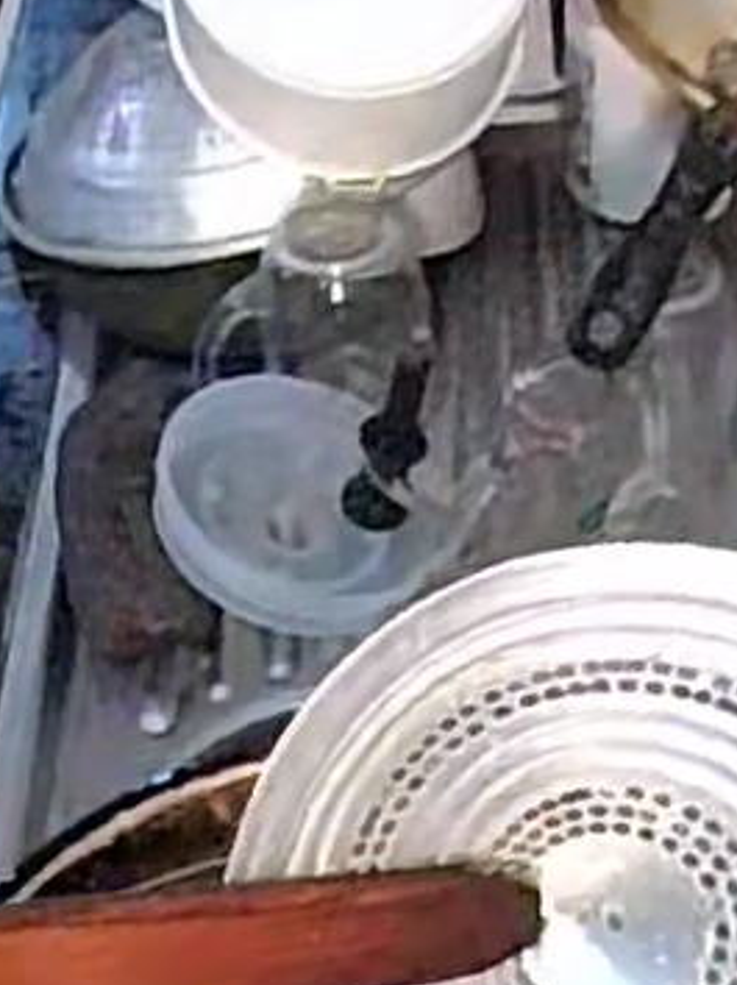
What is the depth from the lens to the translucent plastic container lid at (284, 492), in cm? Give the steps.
Edge pixels: (152, 514), (451, 514)
Real span across the line of sight ≈ 11.8 cm
Span in pixels = 451 − 152 = 299 px
Focal length ≈ 1830 px
Distance = focal length × real span / span in pixels = 1830 × 11.8 / 299 = 72.2 cm
